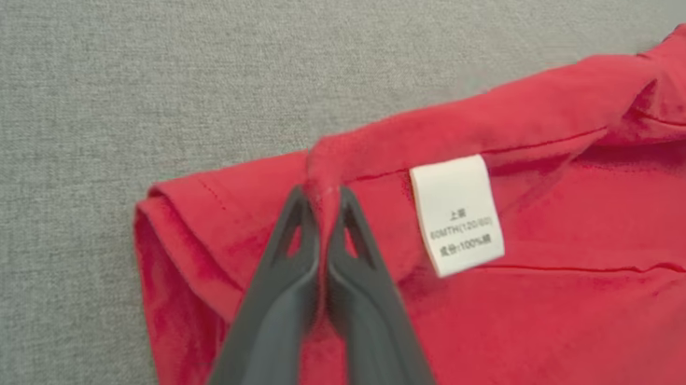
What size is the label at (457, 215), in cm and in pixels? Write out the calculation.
Actual size: about 3.1 cm
Edge pixels: (444, 162), (470, 268)
Size in the image = sqrt((470 - 444)^2 + (268 - 162)^2) = 109 px
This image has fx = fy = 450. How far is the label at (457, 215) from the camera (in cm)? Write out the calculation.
Distance from the camera = focal length * actual size / size in the image = 450 * 3.1 / 109 = 12.8 cm
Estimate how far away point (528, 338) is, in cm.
16.3
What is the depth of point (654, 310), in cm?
18.0
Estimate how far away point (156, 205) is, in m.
0.138
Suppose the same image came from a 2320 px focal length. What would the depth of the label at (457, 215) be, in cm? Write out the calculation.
Distance from the camera = focal length * actual size / size in the image = 2320 * 3.1 / 109 = 66.0 cm
